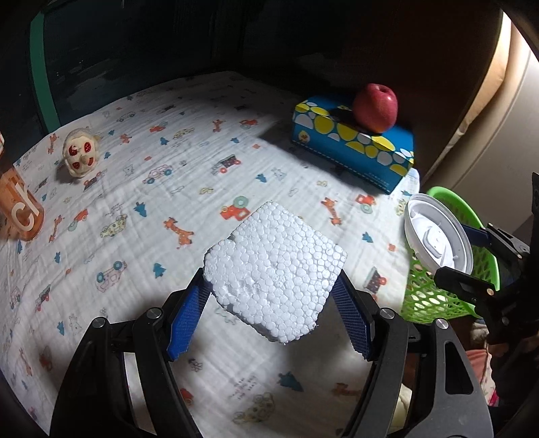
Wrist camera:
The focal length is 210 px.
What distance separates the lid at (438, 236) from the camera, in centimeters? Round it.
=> 15 centimeters
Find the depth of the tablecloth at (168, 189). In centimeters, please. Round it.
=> 28 centimeters
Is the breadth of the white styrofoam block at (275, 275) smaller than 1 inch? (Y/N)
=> N
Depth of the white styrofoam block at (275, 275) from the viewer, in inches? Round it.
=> 4 inches
